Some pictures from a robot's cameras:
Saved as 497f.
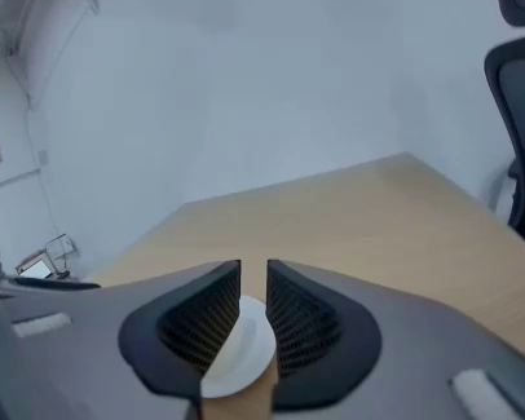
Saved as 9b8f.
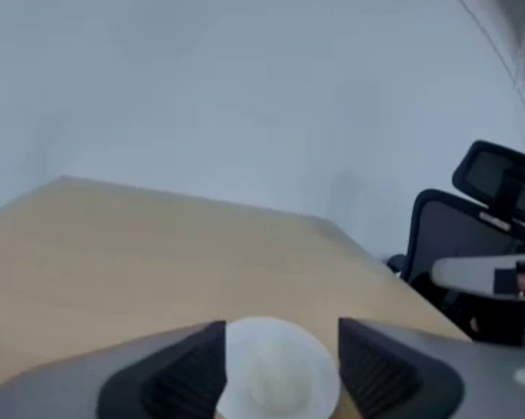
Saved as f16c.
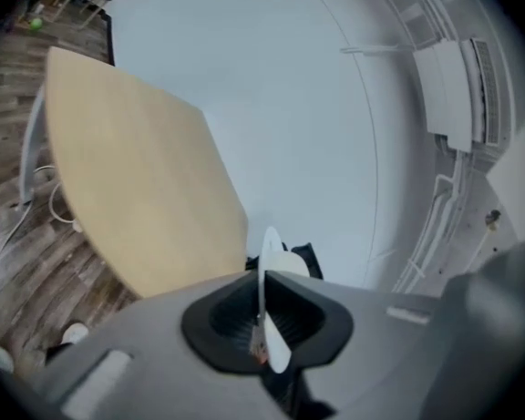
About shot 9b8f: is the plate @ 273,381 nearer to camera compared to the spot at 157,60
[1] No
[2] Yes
[2]
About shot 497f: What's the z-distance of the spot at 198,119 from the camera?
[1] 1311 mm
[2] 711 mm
[2]
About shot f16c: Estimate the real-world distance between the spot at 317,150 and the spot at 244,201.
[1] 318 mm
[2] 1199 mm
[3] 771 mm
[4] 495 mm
[3]
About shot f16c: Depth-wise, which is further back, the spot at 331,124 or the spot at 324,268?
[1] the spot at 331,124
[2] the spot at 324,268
[2]
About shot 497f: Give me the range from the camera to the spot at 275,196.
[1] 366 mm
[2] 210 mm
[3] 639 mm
[3]
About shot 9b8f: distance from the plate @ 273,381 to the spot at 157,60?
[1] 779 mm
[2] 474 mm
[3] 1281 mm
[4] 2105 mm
[1]
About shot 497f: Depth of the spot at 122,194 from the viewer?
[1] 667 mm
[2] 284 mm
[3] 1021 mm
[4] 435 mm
[3]
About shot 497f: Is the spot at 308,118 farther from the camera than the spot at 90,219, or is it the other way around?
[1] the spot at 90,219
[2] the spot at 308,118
[1]
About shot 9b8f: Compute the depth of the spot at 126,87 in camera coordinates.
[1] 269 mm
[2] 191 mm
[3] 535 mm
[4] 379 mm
[3]
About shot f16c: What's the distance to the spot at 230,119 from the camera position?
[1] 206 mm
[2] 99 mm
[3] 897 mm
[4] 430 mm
[3]
